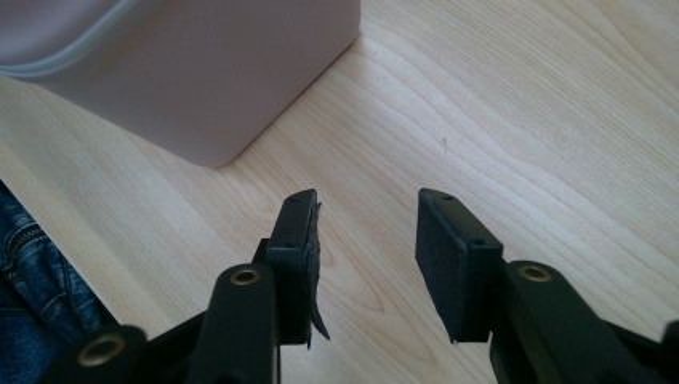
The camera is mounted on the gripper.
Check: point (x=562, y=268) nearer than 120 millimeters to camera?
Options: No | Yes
No
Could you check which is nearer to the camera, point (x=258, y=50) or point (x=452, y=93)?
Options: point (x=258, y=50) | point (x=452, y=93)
point (x=258, y=50)
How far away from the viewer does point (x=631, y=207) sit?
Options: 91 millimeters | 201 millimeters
201 millimeters
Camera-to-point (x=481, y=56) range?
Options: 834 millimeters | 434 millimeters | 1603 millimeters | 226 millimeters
226 millimeters
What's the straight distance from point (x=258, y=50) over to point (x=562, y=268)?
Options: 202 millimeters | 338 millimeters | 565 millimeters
202 millimeters
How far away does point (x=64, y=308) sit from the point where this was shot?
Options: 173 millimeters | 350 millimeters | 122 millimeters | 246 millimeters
246 millimeters
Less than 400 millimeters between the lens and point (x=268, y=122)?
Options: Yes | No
Yes
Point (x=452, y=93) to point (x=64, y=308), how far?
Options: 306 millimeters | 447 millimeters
306 millimeters
